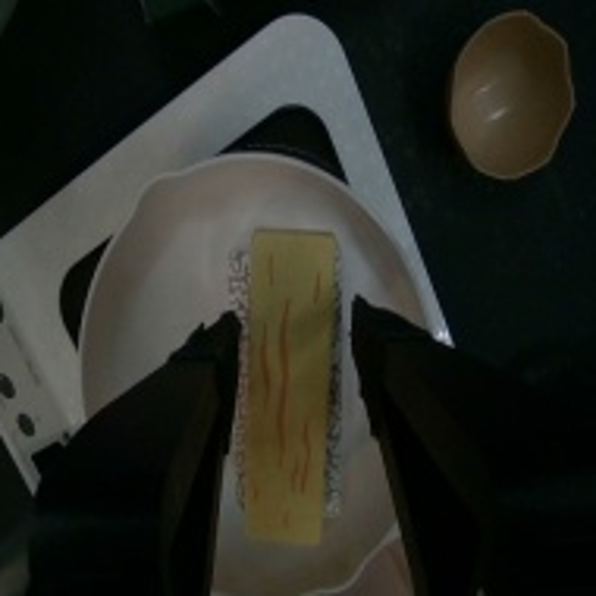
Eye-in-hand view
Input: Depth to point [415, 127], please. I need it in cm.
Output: It's roughly 20.3 centimetres from the lens.
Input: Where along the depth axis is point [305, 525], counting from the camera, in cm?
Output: Close to 14.7 centimetres.
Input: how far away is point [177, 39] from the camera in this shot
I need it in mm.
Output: Looks like 195 millimetres.
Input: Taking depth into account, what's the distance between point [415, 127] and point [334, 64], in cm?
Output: About 5.0 centimetres, straight-line.
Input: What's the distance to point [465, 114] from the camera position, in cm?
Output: That's 19.3 centimetres.
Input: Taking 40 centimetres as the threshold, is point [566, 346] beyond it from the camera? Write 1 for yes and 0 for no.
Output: 0
